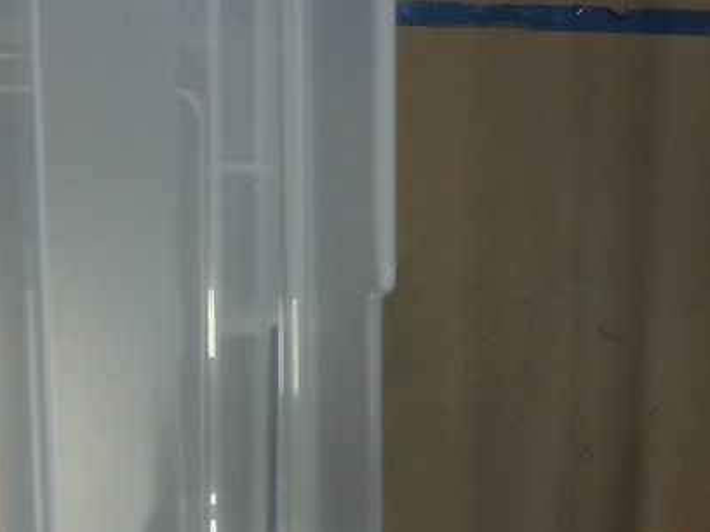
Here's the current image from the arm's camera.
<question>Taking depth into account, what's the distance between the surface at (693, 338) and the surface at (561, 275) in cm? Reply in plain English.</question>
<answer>Approximately 6.1 cm.</answer>
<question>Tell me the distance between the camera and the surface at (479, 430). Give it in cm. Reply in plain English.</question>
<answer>33.6 cm or so.</answer>
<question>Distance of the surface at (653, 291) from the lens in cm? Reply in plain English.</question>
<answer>It's roughly 33.2 cm from the lens.</answer>
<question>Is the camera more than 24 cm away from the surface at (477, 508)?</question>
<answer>Yes</answer>
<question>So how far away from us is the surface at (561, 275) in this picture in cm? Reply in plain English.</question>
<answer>The depth is 33.0 cm.</answer>
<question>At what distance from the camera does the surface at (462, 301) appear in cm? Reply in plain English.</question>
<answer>It's about 33.0 cm away.</answer>
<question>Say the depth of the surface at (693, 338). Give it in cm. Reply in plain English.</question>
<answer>Somewhere near 33.4 cm.</answer>
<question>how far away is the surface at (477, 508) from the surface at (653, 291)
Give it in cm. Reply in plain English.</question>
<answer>Just about 11.5 cm.</answer>
